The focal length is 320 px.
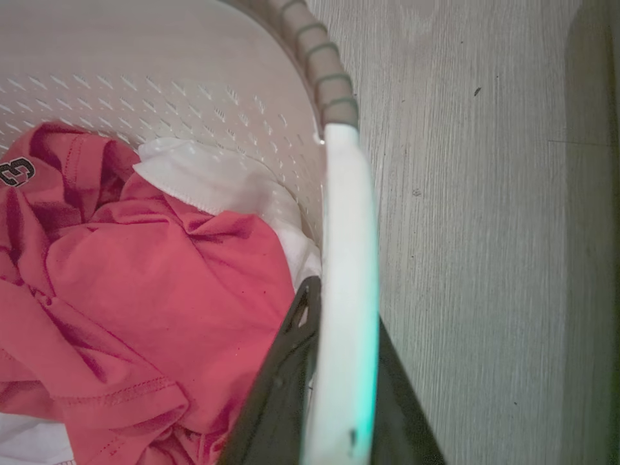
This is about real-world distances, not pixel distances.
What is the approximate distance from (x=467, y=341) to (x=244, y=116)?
19.0cm

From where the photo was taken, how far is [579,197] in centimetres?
20.1

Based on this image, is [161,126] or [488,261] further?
[488,261]

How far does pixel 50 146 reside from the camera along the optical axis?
0.18 meters

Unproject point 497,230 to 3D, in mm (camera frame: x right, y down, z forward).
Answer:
(128, -2, 209)

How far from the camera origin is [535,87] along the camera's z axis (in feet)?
0.71

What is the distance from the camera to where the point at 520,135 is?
0.706ft

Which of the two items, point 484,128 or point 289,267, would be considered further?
point 484,128

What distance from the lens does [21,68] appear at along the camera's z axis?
14.1 cm

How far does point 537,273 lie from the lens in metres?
0.20

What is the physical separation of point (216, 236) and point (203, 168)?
0.126 ft

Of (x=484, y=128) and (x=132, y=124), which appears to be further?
(x=484, y=128)

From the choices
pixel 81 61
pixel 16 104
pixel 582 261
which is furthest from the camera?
pixel 582 261

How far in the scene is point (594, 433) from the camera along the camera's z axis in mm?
176

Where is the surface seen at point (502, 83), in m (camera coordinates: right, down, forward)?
(0.142, -0.110, 0.223)

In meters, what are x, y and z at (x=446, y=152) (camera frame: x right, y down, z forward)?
(0.099, -0.059, 0.224)

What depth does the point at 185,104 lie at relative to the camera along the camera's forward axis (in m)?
0.15

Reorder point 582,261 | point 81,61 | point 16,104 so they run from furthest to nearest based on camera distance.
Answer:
point 582,261, point 16,104, point 81,61

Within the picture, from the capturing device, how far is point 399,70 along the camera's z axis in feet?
0.79

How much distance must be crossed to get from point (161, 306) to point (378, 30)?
0.25 meters

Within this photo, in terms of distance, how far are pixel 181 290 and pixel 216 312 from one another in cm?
2.2

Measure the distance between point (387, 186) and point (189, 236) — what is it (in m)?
0.14

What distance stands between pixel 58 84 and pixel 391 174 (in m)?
0.20
